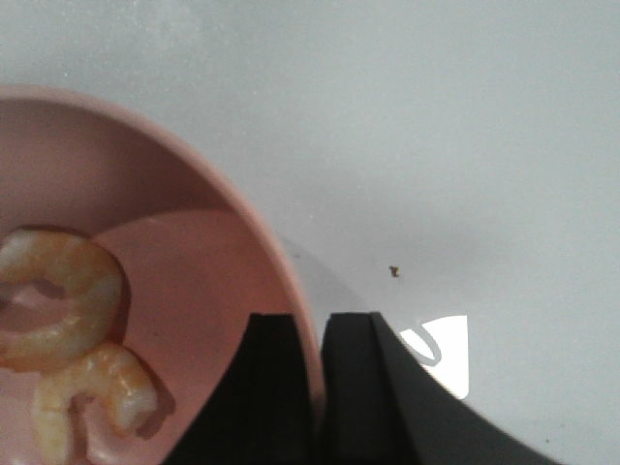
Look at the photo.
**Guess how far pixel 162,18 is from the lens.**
about 161 mm

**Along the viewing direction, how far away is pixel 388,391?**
about 80 mm

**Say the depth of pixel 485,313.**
about 166 mm

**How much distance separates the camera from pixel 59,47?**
about 163 mm

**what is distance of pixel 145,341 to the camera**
about 157 mm

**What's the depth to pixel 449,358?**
about 167 mm

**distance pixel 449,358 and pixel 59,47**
about 171 mm

